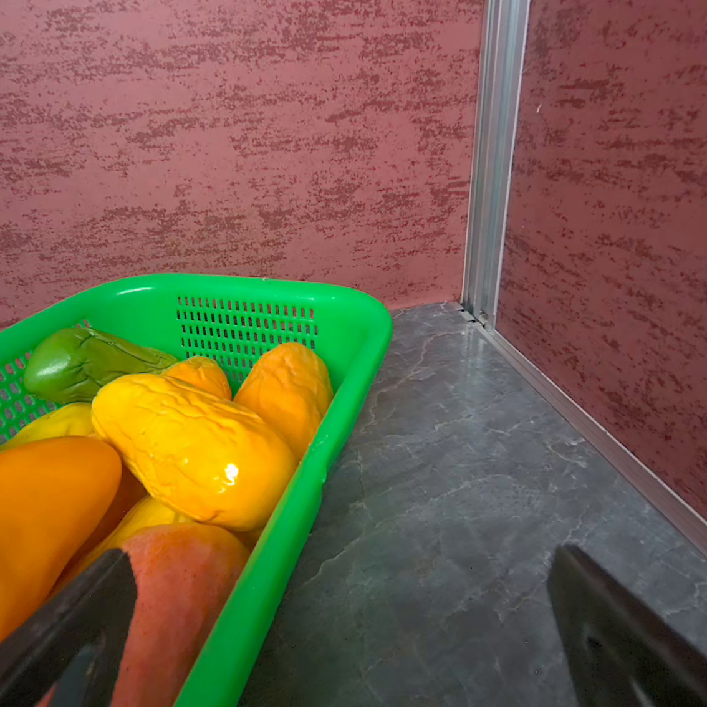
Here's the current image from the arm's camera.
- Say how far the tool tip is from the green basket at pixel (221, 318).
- 295 mm.
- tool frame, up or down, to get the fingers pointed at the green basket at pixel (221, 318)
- Down.
